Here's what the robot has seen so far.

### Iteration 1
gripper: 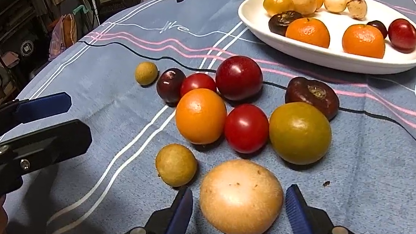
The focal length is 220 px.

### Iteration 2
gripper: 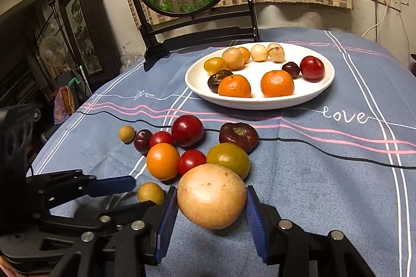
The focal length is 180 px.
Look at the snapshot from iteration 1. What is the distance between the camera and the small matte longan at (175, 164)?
12.9 centimeters.

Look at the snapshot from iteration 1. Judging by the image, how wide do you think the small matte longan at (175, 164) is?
I'd say 2.9 centimeters.

